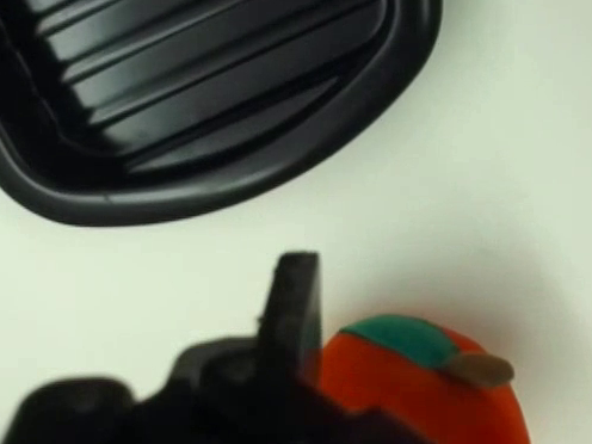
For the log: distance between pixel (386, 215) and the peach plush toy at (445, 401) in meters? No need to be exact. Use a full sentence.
Going straight from pixel (386, 215) to the peach plush toy at (445, 401) covers 0.07 meters.
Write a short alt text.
A dark gripper beside a rounded orange-red object with a green leaf shape, near a ridged black tray.
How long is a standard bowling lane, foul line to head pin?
60 feet (about 18.3 m)
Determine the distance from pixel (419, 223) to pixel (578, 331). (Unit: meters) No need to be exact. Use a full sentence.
The actual distance between pixel (419, 223) and pixel (578, 331) is close to 0.07 meters.
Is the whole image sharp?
No, the gripper is blurry.
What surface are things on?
They are on a plain, smooth, whitish surface.
